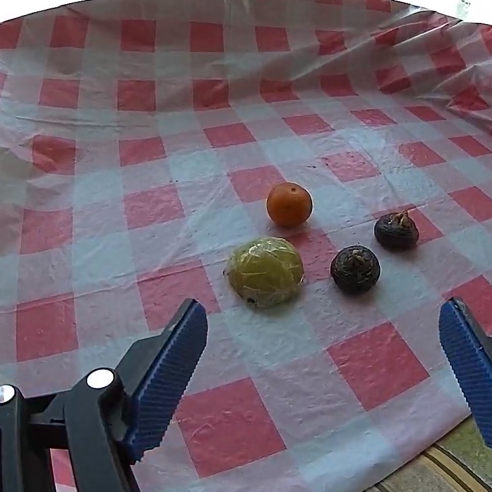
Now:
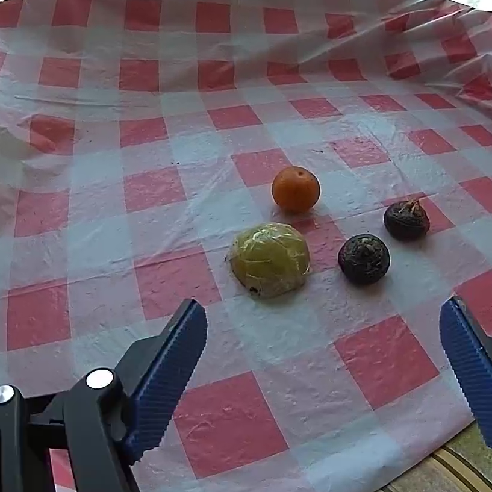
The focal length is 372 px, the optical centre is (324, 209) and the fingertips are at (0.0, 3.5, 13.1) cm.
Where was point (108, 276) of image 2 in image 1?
[112, 290]
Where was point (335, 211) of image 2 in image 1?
[327, 224]
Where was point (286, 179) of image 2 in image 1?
[280, 194]
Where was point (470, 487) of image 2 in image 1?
[460, 483]
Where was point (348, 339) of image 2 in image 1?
[341, 345]
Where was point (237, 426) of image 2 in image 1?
[237, 428]
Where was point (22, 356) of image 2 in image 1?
[31, 367]
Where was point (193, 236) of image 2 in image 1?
[192, 252]
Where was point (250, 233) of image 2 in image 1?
[246, 247]
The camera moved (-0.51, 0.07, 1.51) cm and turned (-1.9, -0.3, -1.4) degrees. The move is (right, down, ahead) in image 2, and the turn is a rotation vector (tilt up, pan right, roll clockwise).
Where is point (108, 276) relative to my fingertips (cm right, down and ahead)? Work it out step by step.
In image 1: (112, 290)
Lens distortion: too large to triangulate
Depth ≈ 24.1 cm
Right of the camera ≈ -16.1 cm
Down from the camera ≈ 5.0 cm
From the fingertips = (right, down, depth) − fingertips = (-16.1, 5.0, 24.1) − (0.0, 3.5, 13.1) = (-16.1, 1.5, 11.0) cm
Between the fingers? no
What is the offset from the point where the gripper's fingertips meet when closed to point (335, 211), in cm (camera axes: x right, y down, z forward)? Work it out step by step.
In image 1: (327, 224)
Lens distortion: small
Without the rotation = (327, 224) rotated by (1.9, 0.3, 1.4) degrees = (329, 212)
Disparity in x = 329 − 335 = -6 px, too small to triangulate
Depth ≈ 33.6 cm
Right of the camera = (x − centre x) × depth / focal length = (335 − 324) × 33.6 / 372 = 1.0 cm
Down from the camera = (y − centre y) × depth / focal length = (211 − 209) × 33.6 / 372 = 0.2 cm
From the fingertips = (right, down, depth) − fingertips = (1.0, 0.2, 33.6) − (0.0, 3.5, 13.1) = (1.0, -3.3, 20.5) cm
Between the fingers? no
